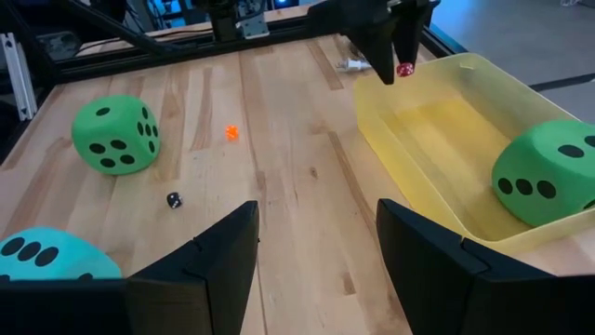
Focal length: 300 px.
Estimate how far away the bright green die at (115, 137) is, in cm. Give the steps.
Physical size ≈ 10.1 cm
Edges: (107, 96), (122, 173)
Size in the image = √((122 - 107)² + (173 - 96)²) = 78 px
Distance from the camera = focal length · physical size / size in the image = 300 · 10.1 / 78 = 38.8 cm
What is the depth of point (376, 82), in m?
0.403
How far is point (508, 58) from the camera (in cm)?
209.8
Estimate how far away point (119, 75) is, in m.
0.606
